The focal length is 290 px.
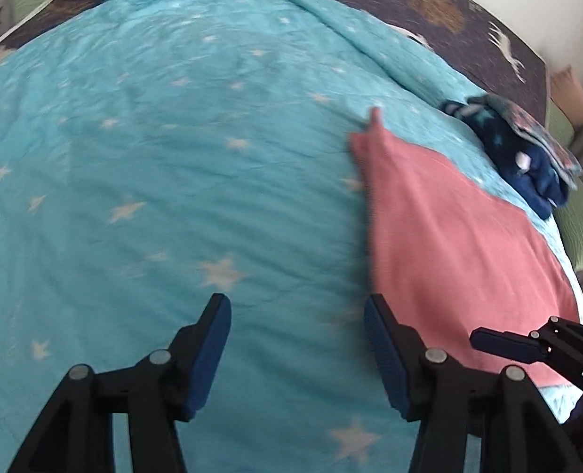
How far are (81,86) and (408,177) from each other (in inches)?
18.41

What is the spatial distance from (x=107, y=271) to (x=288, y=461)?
153 millimetres

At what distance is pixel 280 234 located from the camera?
185 mm

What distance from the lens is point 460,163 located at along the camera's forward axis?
35.4cm

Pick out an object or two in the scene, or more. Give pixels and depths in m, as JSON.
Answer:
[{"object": "dark deer-print sheet", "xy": [450, 11], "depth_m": 0.739}, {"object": "pink knit cloth", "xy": [450, 251], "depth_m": 0.207}, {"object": "teal star quilt", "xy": [168, 167], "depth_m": 0.216}]

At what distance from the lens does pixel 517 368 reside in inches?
2.37

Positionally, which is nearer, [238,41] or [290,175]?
[290,175]

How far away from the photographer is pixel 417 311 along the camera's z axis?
167 millimetres

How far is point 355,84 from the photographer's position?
36.9cm

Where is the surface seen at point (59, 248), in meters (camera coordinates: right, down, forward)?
(-0.179, 0.010, 0.170)

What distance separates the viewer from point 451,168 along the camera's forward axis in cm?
30.4

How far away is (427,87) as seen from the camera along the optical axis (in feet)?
2.147

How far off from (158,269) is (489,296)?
254 mm

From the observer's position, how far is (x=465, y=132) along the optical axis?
0.465 metres

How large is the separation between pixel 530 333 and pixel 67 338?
29.7 cm

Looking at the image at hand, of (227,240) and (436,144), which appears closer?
(227,240)

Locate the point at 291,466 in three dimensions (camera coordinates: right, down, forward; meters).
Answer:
(-0.001, 0.109, 0.105)

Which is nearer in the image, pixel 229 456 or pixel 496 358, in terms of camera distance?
pixel 229 456
